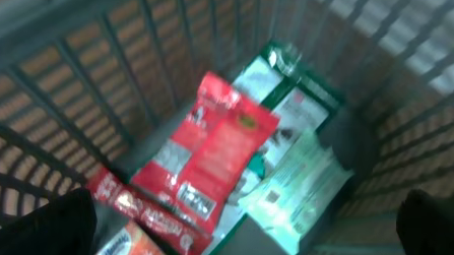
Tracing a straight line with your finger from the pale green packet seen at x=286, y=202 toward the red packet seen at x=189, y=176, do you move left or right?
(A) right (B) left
B
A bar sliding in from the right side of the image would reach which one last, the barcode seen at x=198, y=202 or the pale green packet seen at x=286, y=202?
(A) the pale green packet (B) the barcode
B
